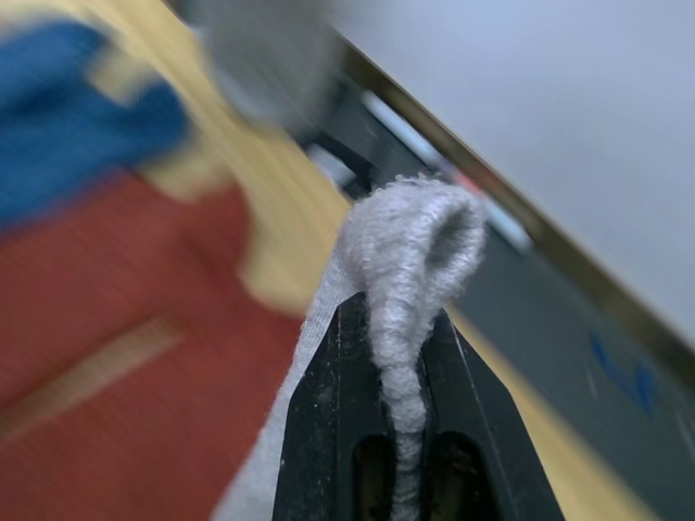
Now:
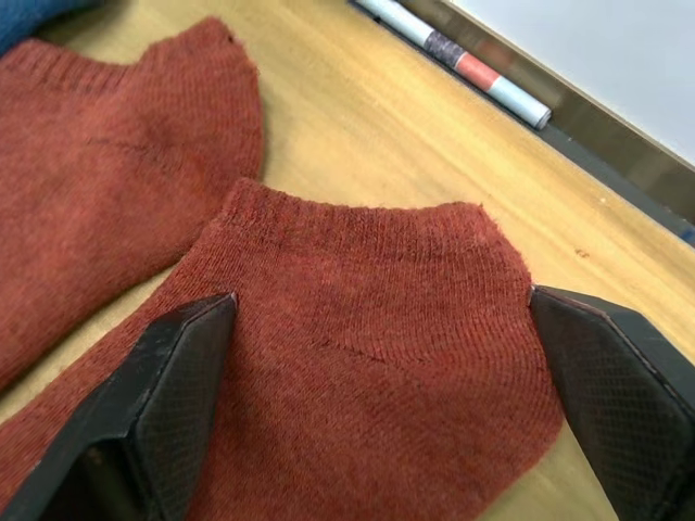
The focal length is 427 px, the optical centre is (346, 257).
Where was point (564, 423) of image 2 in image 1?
hidden
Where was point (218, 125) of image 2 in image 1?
[224, 243]
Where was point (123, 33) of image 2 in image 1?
[179, 172]
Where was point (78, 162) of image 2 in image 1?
[136, 254]
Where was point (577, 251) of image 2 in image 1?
hidden
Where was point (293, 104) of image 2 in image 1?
[274, 235]
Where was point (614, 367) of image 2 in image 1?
on the gripper
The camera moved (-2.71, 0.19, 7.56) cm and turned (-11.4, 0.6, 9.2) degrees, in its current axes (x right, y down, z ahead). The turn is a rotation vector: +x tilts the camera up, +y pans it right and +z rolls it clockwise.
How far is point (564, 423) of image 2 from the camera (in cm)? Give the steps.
Same point in image 1: hidden, so can't triangulate
Estimated depth ~ 9.7 cm
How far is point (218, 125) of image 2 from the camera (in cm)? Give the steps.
Same point in image 1: (224, 243)
Lens distortion: small
Without the rotation = (224, 243) rotated by (11.4, -0.6, -9.2) degrees = (209, 177)
Parallax in y = 177 - 125 = 52 px
Pixels from centre = 177 - 257 = -80 px
Depth = (focal length * move down - pixels from centre * move ahead) / parallax = (427 * 0.19 - (-80) * 7.56) / 52 = (81.13 - (-604.8)) / 52 = 685.93 / 52 = 13.2 cm
